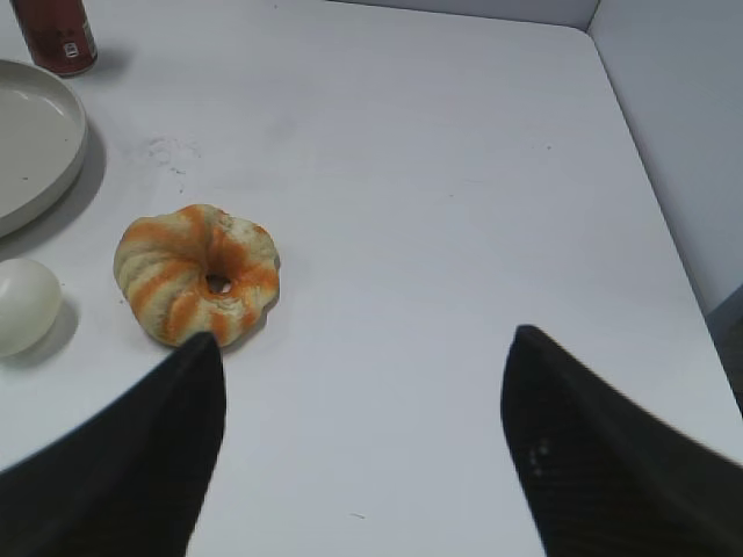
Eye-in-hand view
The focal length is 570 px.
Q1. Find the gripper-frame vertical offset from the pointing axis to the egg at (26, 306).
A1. 9.5 cm down.

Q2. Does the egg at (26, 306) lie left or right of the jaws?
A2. Left.

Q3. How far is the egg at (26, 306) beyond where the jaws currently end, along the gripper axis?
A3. 20.4 cm.

